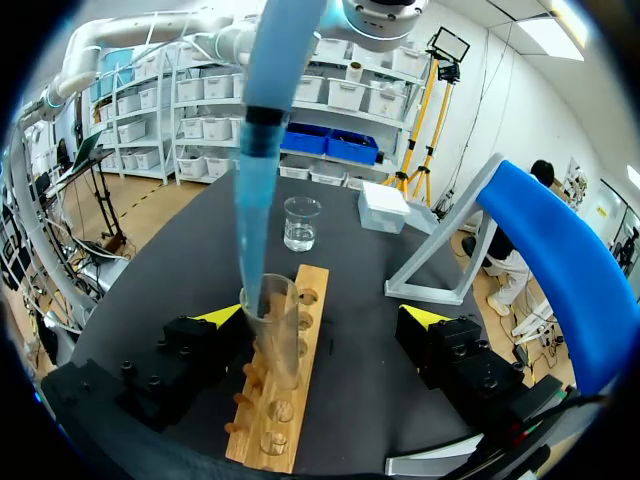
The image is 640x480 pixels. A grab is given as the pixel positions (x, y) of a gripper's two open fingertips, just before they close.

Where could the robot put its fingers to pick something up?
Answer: [[277, 217], [323, 222]]

